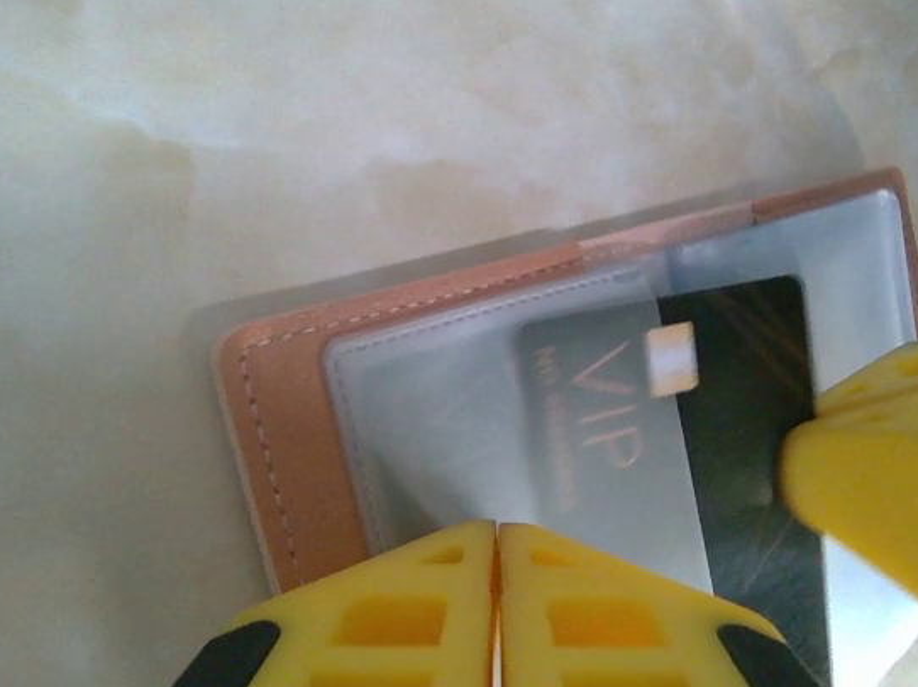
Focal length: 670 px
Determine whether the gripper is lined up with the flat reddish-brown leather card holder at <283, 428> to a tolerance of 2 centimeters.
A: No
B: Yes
A
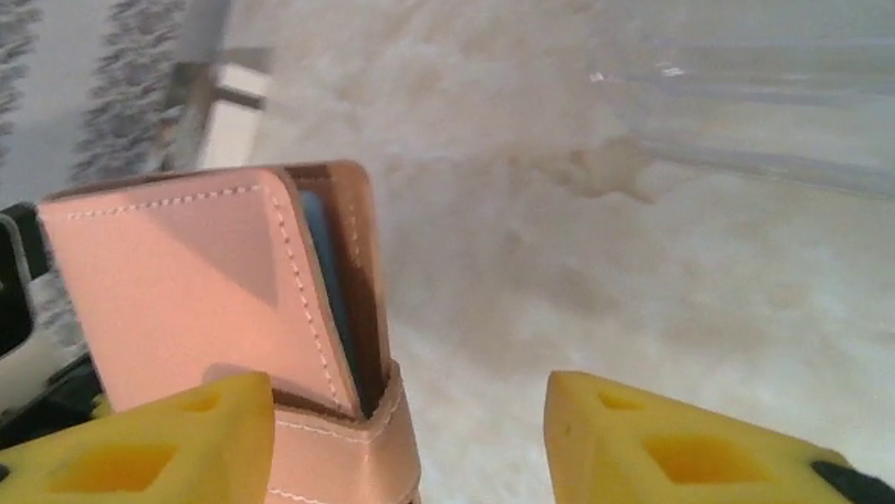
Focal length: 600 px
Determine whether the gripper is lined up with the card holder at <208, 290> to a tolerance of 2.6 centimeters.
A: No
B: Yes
A
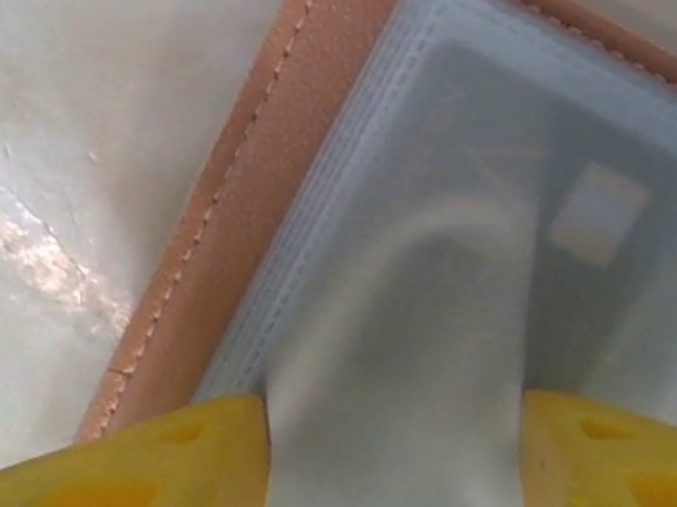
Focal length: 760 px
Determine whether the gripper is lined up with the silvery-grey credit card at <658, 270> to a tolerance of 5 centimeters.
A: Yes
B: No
A
